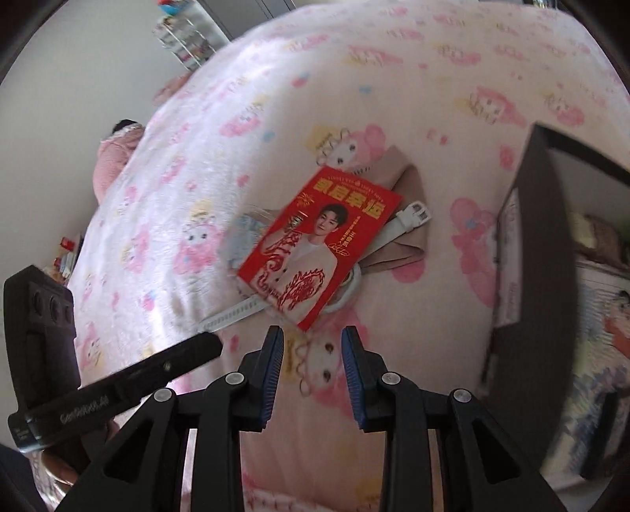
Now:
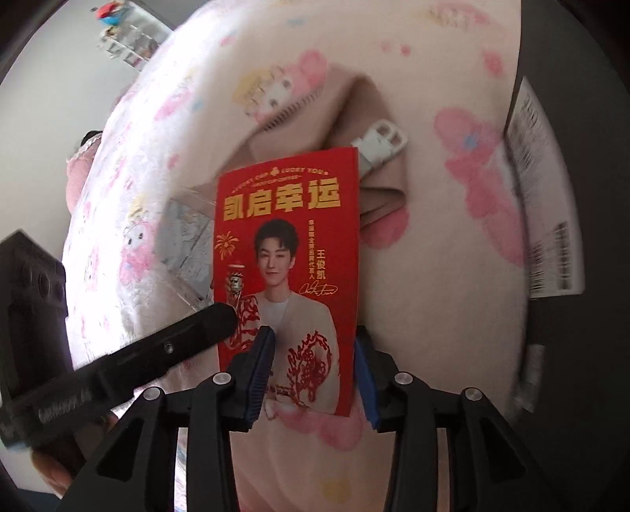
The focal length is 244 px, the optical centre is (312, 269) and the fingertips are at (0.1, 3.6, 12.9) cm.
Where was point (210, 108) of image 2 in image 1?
[282, 144]
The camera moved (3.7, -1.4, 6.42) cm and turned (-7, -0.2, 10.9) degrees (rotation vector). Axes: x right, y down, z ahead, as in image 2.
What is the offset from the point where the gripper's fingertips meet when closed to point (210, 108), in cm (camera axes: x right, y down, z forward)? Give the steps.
In image 1: (282, 144)
Lens distortion: too large to triangulate
Depth ≈ 19.5 cm
Right of the camera ≈ -10.5 cm
Down from the camera ≈ -16.6 cm
From the fingertips = (right, down, depth) - fingertips = (-10.5, -16.6, 19.5) - (0.1, 3.6, 12.9) = (-10.6, -20.2, 6.6) cm
Between the fingers? no
